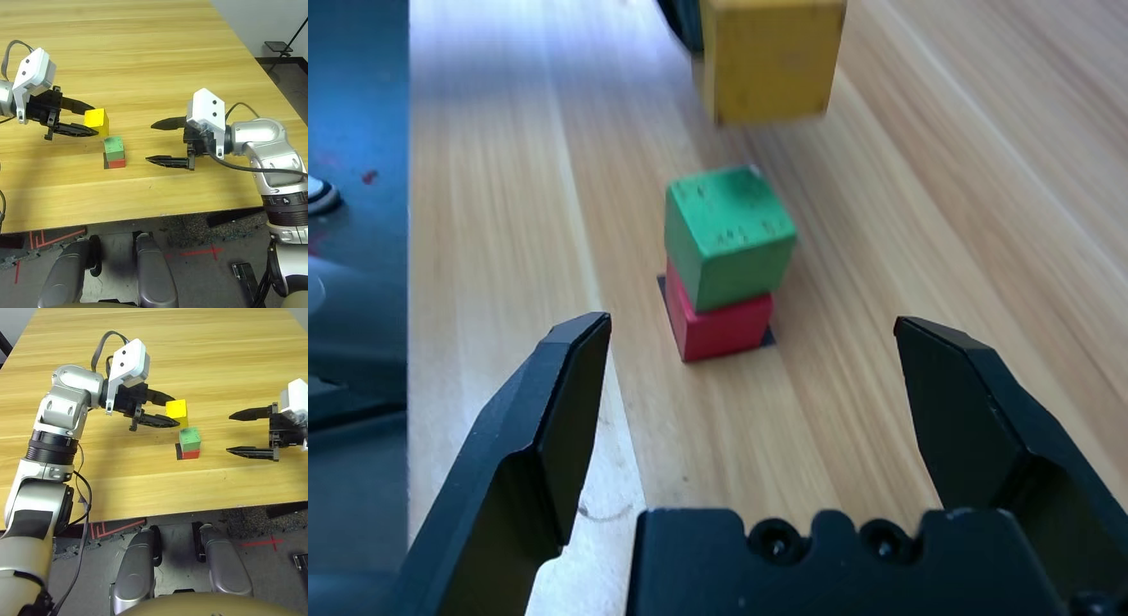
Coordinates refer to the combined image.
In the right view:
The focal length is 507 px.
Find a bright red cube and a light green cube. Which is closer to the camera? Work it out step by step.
Bright red cube: at (721, 329), depth ≈ 22.8 cm
Light green cube: at (729, 239), depth ≈ 18.9 cm
Compare the depths: 18.9 < 22.8
Closer to the camera: light green cube
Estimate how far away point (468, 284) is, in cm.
25.7
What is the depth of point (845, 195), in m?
0.323
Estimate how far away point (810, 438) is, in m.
0.232
